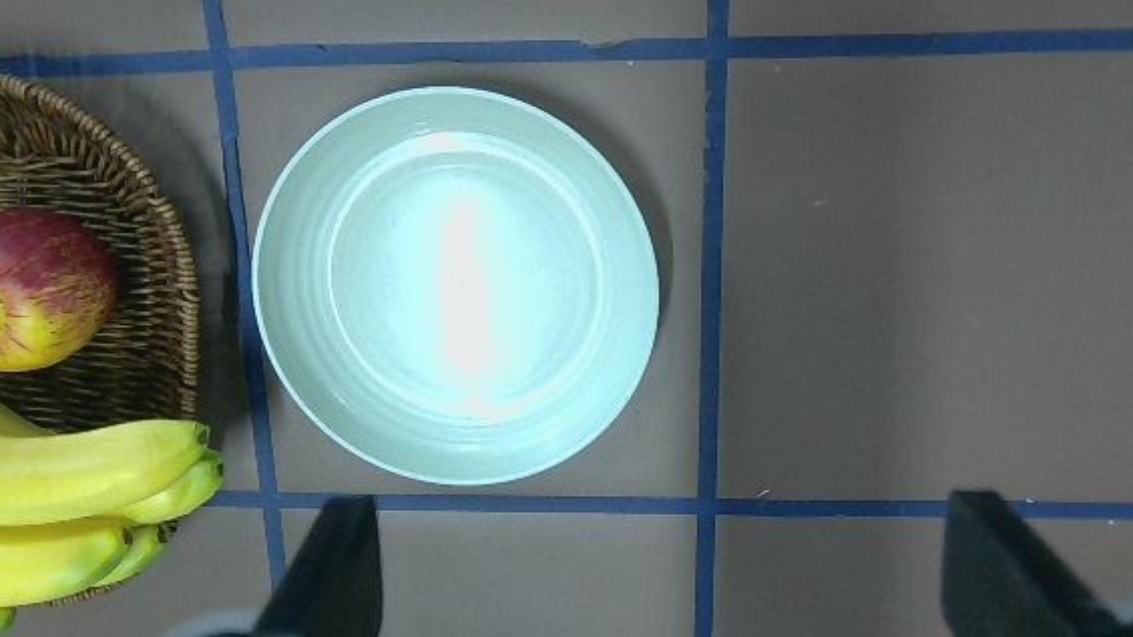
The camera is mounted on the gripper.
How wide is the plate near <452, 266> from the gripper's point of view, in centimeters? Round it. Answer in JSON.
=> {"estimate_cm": 20}
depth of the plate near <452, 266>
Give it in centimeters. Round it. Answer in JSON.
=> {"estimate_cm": 47}
